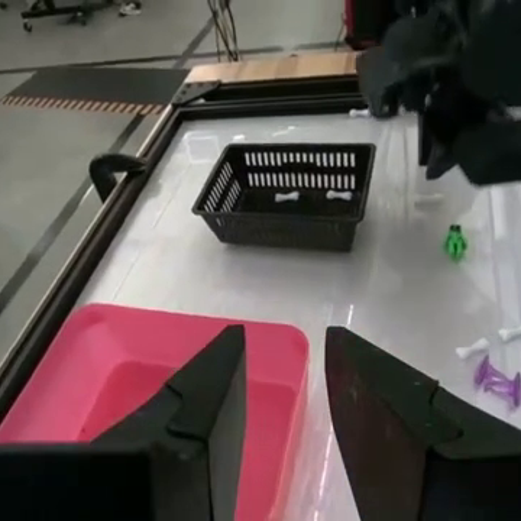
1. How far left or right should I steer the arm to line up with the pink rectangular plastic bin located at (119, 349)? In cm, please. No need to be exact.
Looks like 11 centimeters to the left.
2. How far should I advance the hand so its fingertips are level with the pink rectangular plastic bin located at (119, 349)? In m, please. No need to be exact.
The pink rectangular plastic bin located at (119, 349): 0.24 meters.
